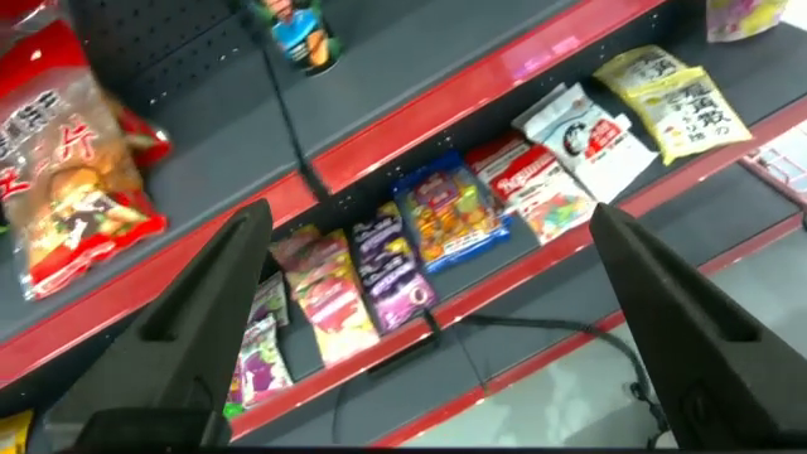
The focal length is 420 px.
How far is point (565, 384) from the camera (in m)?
1.071
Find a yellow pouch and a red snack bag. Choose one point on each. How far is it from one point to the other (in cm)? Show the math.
Yellow pouch: at (690, 119), depth ≈ 72.9 cm
Red snack bag: at (77, 207), depth ≈ 43.2 cm
Gap in the image plane ≈ 86.3 cm
Depth gap = 72.9 − 43.2 = 29.7 cm
Distance = √(gap in the image plane² + depth gap²) = √(86.3² + 29.7²) = 91.3 cm
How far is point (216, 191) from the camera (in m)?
0.447
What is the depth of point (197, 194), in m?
0.459
